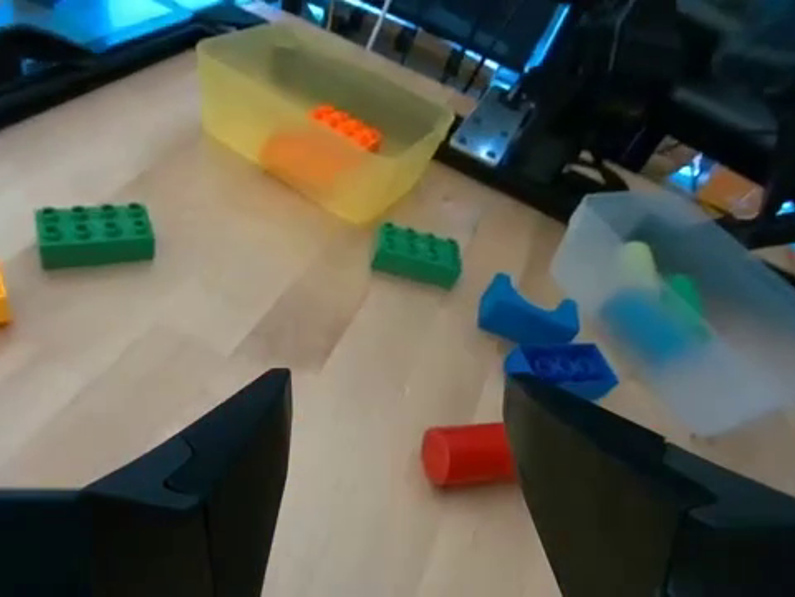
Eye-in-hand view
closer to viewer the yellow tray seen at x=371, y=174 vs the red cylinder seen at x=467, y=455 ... The red cylinder.
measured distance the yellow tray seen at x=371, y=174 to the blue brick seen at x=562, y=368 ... 7 inches.
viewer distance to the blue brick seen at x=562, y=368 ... 13 inches.
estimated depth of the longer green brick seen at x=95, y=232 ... 12 inches.
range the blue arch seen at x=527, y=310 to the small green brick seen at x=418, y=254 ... 3 inches.
